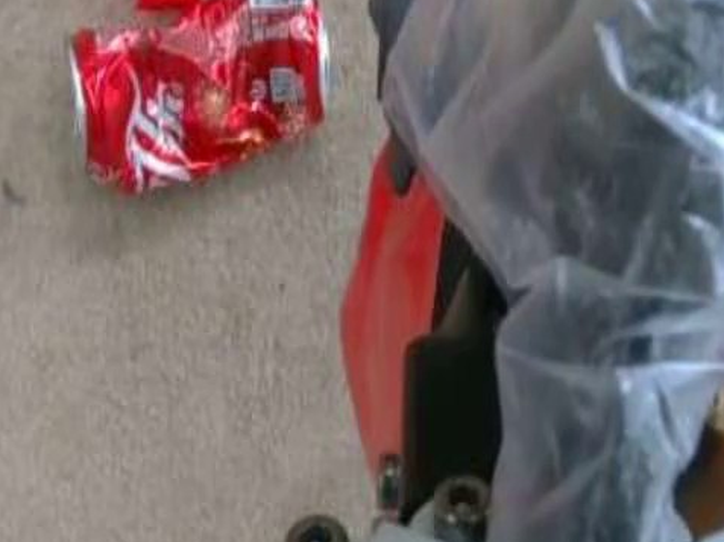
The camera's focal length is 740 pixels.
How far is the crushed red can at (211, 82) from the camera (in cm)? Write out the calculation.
Actual span: about 12.5 cm
Edge pixels: (76, 125), (328, 45)
Span in pixels = sqrt((328 - 76)^2 + (125 - 45)^2) = 264 px
Depth = focal length * actual span / span in pixels = 740 * 12.5 / 264 = 35.0 cm
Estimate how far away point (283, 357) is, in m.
0.422
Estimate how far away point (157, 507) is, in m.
0.392
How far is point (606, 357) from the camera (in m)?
0.082
